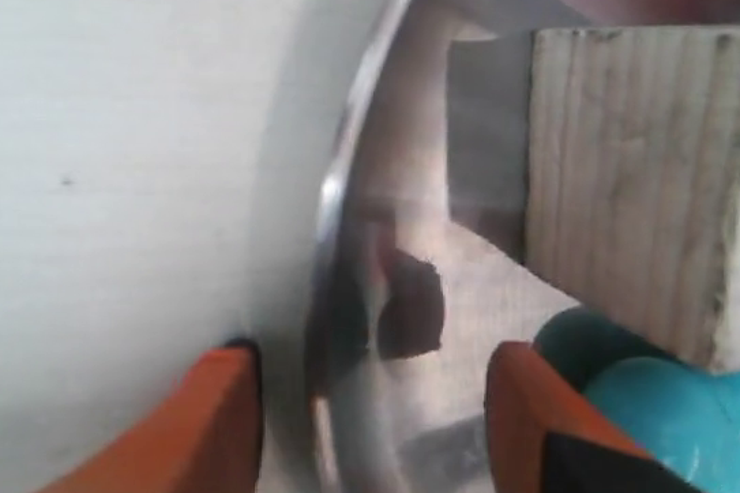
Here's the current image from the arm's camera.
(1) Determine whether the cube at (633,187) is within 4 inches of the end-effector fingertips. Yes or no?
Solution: yes
